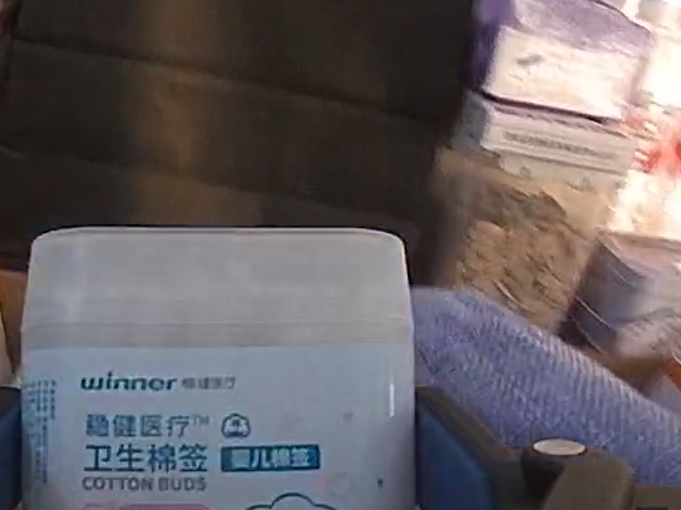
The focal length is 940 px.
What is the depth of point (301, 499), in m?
0.12
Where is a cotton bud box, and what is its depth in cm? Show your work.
Pixel: (220, 446)
Edges: (24, 452), (414, 452)
Size in pixels = 414 - 24 = 390 px
Real size ~ 5.5 cm
Distance from the camera = focal length * real size / size in pixels = 940 * 5.5 / 390 = 13.3 cm
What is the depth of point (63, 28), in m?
0.52
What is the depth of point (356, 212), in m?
0.55
